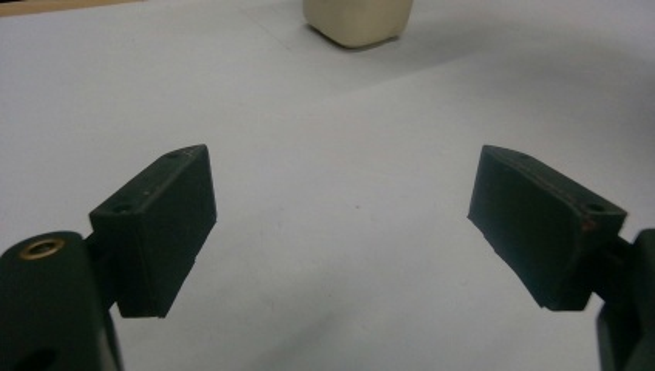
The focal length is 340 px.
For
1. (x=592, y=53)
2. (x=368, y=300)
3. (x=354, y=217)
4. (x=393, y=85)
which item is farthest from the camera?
(x=592, y=53)

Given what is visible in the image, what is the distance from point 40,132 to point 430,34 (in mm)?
328

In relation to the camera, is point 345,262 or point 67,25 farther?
point 67,25

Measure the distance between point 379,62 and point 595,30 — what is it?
288 mm

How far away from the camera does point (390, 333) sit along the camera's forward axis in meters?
0.136

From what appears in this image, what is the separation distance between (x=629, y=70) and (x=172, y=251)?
42.3 cm

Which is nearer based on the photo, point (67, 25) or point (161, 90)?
point (161, 90)

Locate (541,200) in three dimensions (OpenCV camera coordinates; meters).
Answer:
(0.049, 0.003, 0.076)

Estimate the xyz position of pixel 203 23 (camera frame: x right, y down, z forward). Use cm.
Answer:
(-11.6, -15.1, 31.1)

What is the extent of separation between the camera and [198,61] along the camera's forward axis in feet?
0.870

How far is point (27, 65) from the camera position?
0.241m

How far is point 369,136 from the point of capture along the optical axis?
0.717 ft

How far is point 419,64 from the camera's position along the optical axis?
29.0 cm

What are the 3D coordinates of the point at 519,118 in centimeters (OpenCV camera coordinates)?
(14.3, -5.0, 24.7)

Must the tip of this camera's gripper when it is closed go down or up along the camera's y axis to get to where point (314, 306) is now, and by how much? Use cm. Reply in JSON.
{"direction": "down", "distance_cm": 5.5}

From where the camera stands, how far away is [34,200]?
0.165 meters

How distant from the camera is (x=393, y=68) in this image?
28.1 cm

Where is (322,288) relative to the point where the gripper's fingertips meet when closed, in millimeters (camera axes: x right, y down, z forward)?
(-7, 49, 38)

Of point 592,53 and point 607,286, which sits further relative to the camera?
point 592,53

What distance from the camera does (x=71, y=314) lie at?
0.168ft

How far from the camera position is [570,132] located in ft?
0.793

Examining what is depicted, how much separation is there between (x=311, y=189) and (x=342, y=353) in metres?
0.085

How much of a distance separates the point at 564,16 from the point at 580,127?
9.72 inches

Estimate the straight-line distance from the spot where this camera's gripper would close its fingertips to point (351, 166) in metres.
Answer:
0.092

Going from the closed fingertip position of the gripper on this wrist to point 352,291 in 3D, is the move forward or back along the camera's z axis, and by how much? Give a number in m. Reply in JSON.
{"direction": "forward", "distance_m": 0.039}

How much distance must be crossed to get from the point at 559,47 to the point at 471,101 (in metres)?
0.171

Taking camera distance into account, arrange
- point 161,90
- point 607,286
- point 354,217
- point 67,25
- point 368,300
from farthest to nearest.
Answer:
point 67,25, point 161,90, point 354,217, point 368,300, point 607,286
